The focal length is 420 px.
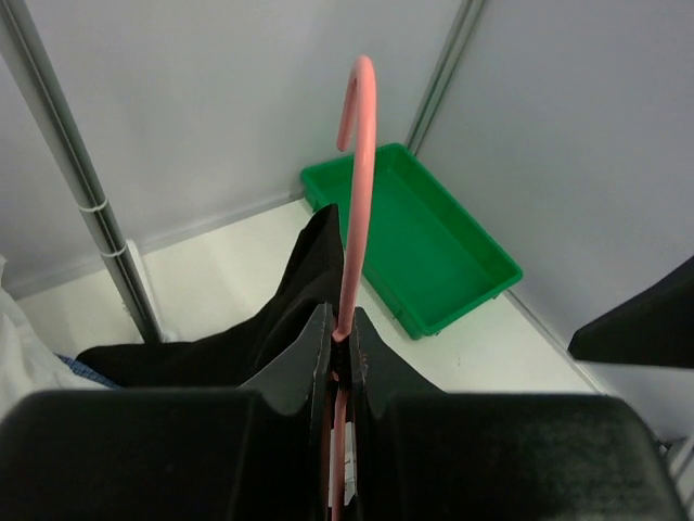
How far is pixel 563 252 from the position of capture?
2.442 ft

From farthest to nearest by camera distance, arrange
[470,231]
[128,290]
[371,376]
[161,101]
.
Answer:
[470,231]
[161,101]
[128,290]
[371,376]

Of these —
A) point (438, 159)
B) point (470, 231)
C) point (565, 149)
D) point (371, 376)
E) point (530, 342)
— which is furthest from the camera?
point (438, 159)

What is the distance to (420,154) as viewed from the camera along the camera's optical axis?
93.5cm

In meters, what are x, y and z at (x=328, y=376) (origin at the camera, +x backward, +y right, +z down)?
(-0.086, -0.004, 0.023)

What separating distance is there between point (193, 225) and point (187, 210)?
38 mm

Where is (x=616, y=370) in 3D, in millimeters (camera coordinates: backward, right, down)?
(-726, 465, 184)

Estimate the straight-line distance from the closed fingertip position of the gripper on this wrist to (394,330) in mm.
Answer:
548

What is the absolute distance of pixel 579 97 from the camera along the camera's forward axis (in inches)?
24.86

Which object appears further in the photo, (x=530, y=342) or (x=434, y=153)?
(x=434, y=153)

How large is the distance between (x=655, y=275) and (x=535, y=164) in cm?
25.5

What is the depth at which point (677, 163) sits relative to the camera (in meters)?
0.564

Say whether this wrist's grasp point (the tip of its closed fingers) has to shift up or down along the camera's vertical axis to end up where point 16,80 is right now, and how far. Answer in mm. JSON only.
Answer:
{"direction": "up", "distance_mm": 120}

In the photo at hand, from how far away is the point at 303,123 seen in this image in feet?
2.266

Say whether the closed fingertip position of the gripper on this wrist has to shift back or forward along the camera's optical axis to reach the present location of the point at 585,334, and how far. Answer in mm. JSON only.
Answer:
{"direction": "forward", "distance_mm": 29}

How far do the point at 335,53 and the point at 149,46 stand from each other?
0.880ft

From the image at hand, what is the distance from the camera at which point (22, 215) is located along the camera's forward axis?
20.31 inches

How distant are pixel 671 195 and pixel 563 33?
11.11 inches

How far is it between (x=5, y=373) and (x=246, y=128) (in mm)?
421

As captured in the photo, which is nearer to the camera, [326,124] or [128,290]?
[128,290]

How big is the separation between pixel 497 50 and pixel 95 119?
0.618m

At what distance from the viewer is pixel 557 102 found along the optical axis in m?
0.660

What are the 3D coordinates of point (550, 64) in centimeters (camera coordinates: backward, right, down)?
(-64.7, 31.2, -30.9)

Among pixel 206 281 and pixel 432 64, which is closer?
pixel 206 281

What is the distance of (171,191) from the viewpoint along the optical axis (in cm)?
63.2

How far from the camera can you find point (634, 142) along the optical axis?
0.595 metres

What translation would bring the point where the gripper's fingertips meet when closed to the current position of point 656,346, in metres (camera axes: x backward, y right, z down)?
(-0.028, 0.132, 0.016)
